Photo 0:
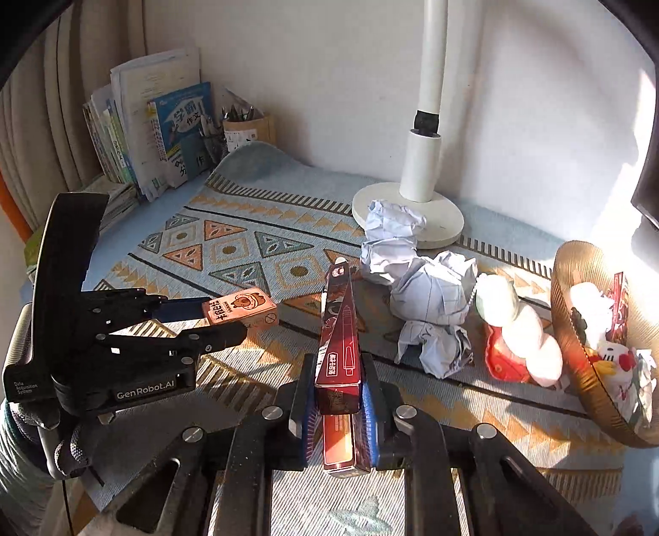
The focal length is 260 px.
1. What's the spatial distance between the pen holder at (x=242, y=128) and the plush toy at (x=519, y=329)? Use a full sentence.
Taking depth into account, the pen holder at (x=242, y=128) and the plush toy at (x=519, y=329) are 46.8 centimetres apart.
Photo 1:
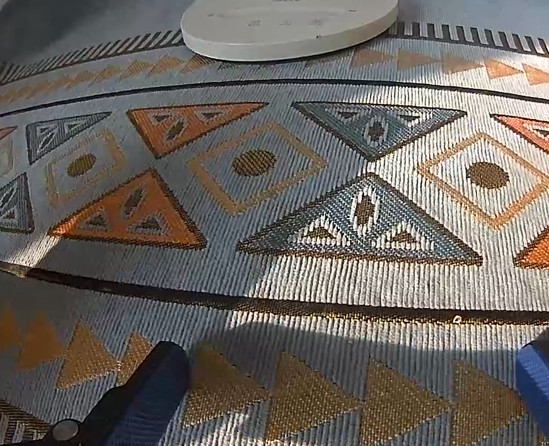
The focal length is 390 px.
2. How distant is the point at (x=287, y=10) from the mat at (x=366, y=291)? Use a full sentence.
The mat at (x=366, y=291) and the point at (x=287, y=10) are 19.9 centimetres apart.
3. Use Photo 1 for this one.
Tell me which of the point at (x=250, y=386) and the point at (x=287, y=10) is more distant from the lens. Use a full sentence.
Out of the point at (x=250, y=386) and the point at (x=287, y=10), the one further from the camera is the point at (x=287, y=10).
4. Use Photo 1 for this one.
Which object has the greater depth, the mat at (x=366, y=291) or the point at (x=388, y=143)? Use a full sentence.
Comparing the point at (x=388, y=143) and the mat at (x=366, y=291), the more distant object is the point at (x=388, y=143).
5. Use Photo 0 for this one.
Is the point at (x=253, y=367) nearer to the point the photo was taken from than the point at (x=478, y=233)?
Yes.
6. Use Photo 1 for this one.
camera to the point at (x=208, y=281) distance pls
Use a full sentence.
Relative to the camera, the point at (x=208, y=281) sits at a depth of 13.5 centimetres.
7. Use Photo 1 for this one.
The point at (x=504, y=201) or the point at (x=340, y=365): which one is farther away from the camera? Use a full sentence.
Between the point at (x=340, y=365) and the point at (x=504, y=201), the one that lies farther from the camera is the point at (x=504, y=201).
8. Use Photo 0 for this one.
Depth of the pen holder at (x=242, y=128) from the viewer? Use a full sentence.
Along the camera's viewing axis, the pen holder at (x=242, y=128) is 38.6 centimetres out.
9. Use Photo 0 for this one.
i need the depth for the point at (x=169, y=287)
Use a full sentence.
The distance from the camera to the point at (x=169, y=287) is 26.5 centimetres.
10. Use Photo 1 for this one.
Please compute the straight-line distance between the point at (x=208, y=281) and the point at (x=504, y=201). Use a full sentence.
As the crow flies, the point at (x=208, y=281) to the point at (x=504, y=201) is 11.7 centimetres.
